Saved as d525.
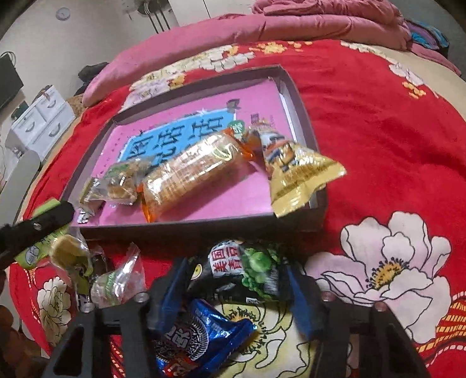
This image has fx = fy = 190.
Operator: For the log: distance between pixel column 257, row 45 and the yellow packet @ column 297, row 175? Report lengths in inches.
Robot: 17.3 inches
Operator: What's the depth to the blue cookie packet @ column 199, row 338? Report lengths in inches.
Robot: 3.0 inches
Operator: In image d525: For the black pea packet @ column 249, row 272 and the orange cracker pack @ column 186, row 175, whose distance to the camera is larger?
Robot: the orange cracker pack
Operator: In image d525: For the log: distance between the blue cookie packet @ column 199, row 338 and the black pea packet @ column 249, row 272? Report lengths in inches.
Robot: 1.8 inches
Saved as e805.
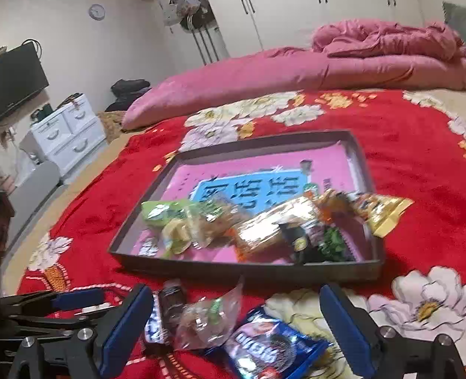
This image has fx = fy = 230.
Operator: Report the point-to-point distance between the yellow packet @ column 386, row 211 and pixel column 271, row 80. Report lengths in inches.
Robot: 22.7 inches
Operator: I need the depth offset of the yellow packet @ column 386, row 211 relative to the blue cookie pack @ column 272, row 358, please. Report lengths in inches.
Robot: 1.0 inches
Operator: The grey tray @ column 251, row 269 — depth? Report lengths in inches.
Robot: 7.1 inches
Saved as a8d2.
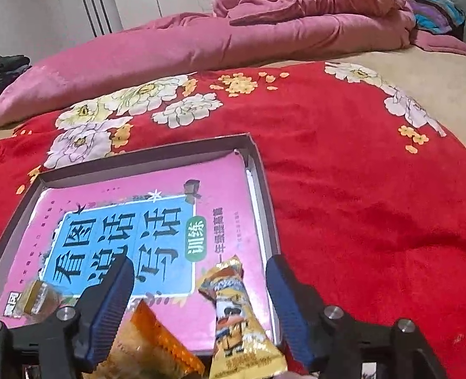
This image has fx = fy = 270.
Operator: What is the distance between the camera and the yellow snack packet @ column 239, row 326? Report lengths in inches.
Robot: 4.9 inches
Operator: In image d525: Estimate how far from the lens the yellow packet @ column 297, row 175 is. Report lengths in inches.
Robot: 3.6 inches
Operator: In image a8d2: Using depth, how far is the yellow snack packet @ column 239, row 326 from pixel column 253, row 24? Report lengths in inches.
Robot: 25.9 inches
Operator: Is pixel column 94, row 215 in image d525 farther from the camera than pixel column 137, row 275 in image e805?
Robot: no
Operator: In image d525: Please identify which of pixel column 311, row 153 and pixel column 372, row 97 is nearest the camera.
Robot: pixel column 311, row 153
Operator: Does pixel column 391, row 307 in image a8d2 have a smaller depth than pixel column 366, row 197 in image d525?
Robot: no
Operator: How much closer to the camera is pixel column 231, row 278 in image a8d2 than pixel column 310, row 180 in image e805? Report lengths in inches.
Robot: 4.2 inches
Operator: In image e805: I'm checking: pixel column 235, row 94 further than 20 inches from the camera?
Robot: yes
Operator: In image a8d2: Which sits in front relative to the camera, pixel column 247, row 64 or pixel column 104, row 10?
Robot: pixel column 247, row 64
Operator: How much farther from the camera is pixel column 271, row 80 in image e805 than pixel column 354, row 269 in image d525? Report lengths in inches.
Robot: 20.6 inches
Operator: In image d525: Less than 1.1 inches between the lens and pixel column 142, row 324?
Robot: no
